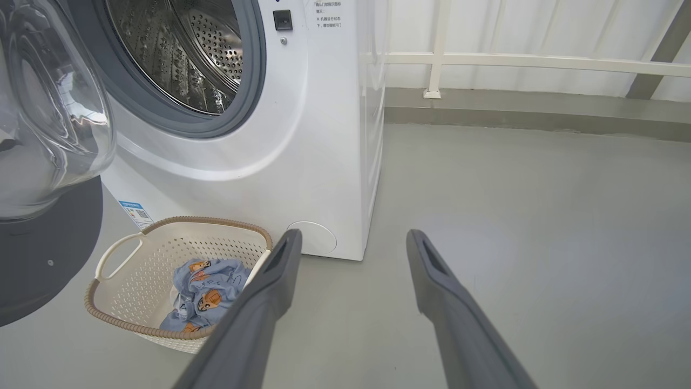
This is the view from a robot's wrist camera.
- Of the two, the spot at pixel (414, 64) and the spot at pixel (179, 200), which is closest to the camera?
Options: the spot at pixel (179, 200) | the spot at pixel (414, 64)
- the spot at pixel (179, 200)
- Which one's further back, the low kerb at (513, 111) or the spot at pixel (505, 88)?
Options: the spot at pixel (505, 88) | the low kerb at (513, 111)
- the spot at pixel (505, 88)
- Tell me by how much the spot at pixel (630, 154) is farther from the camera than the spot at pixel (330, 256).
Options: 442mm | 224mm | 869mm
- 224mm
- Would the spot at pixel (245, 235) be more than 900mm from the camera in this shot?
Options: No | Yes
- No
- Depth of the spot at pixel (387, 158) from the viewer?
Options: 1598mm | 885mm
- 885mm
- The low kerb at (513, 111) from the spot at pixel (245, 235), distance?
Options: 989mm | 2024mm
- 989mm
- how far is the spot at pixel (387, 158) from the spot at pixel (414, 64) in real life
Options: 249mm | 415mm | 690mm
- 415mm
